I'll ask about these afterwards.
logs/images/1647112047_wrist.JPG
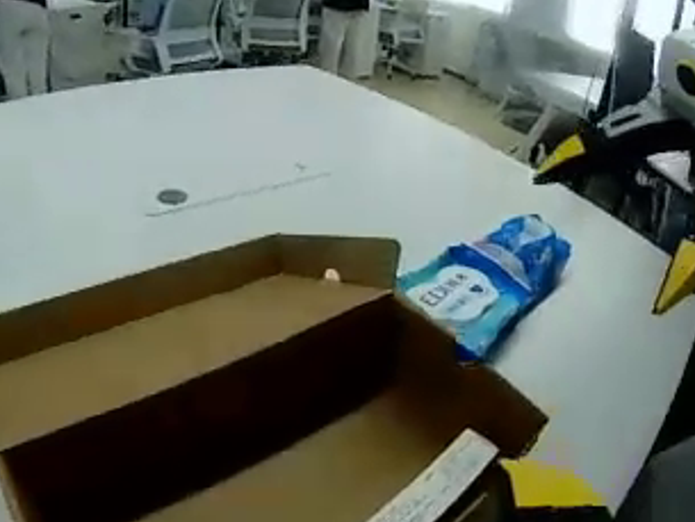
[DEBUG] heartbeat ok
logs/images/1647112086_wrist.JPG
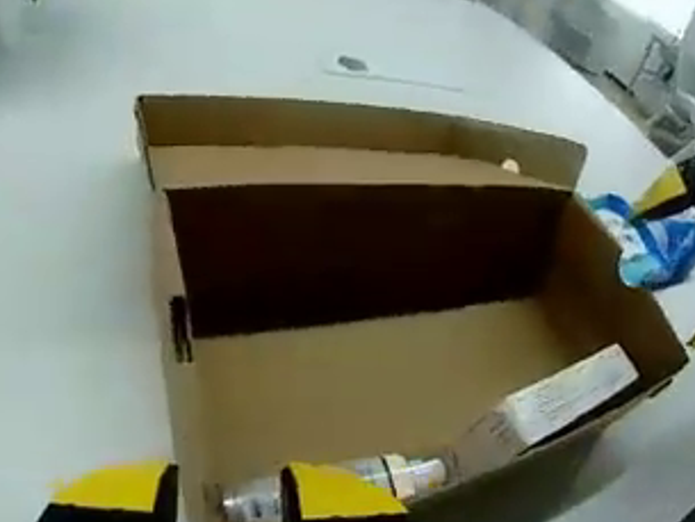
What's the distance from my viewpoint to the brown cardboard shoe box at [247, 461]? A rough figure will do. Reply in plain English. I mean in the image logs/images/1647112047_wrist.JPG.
Depth: 31 centimeters.
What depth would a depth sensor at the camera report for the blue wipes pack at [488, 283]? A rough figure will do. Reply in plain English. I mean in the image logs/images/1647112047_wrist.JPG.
The blue wipes pack at [488, 283] sits about 48 centimeters away.
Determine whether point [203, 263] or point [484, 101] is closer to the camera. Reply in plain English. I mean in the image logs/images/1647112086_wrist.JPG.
That's point [203, 263].
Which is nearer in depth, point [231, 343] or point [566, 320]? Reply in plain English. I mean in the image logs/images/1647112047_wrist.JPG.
Point [231, 343] is nearer the lens.
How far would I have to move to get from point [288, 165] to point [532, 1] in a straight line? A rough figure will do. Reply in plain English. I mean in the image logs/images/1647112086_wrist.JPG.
It comes to 372 centimeters.
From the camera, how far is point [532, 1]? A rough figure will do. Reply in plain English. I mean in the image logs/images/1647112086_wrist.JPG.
It's 311 centimeters away.
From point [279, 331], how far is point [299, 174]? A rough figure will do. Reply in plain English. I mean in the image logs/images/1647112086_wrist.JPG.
About 9 centimeters apart.
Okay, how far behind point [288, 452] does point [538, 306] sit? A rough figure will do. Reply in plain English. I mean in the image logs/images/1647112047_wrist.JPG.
Around 22 centimeters, I think.
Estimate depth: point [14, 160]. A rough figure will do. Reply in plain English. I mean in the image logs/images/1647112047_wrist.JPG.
I'd say 60 centimeters.
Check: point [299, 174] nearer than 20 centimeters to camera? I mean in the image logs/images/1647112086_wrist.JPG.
no
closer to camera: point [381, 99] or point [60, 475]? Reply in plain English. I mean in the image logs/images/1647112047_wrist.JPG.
The closer one is point [60, 475].
